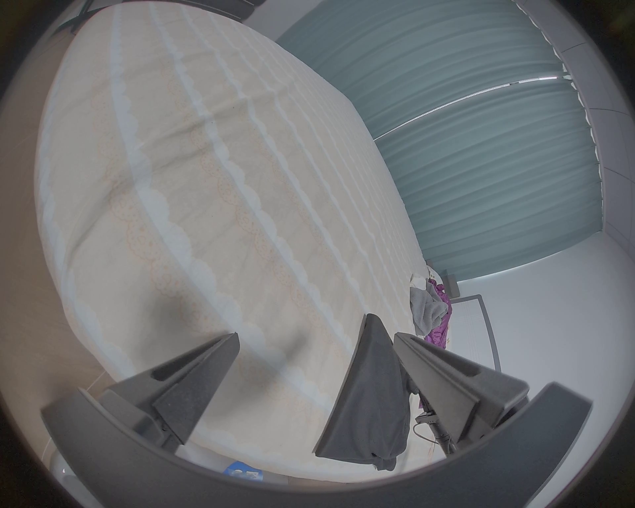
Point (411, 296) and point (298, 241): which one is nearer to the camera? point (298, 241)
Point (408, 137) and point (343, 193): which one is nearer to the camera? point (343, 193)
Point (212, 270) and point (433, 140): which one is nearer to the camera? point (212, 270)
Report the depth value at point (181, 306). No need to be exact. 84 millimeters, roughly.
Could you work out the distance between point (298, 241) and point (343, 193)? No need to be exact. Around 178 millimeters.
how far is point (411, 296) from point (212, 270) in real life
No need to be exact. Just about 580 millimeters.
